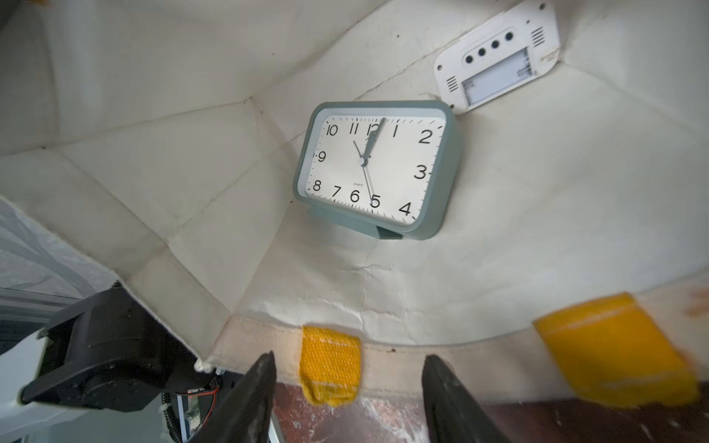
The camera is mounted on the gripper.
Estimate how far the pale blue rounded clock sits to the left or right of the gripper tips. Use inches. 0.9 in to the right
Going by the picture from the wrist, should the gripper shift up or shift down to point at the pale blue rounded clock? Up
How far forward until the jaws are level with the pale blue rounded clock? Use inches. 4.7 in
